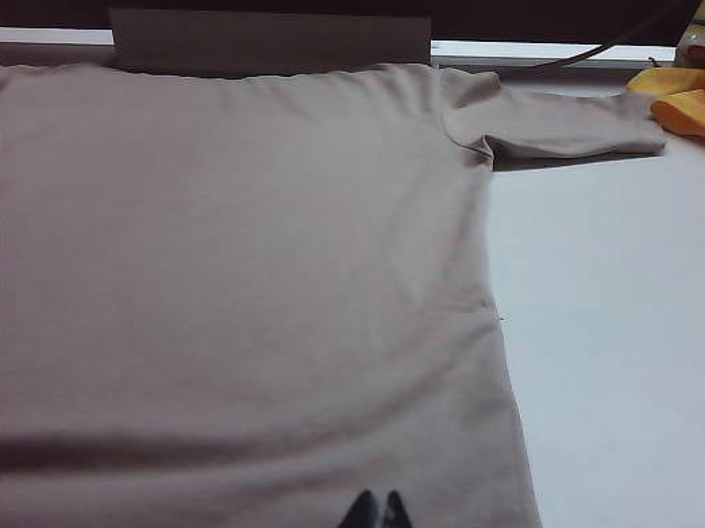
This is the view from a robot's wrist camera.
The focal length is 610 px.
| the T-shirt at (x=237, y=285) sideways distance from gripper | Left by 11.3 cm |
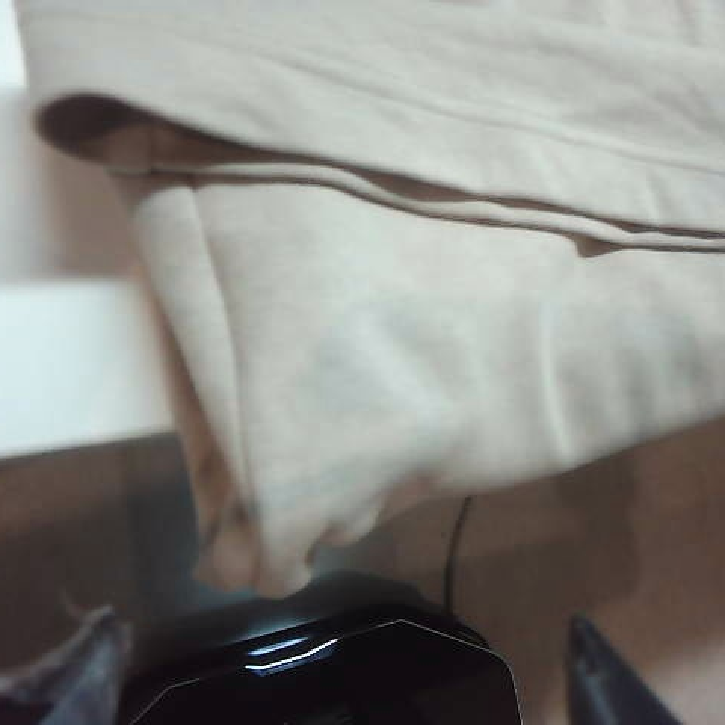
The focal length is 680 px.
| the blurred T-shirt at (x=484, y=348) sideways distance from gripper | Right by 2.7 cm |
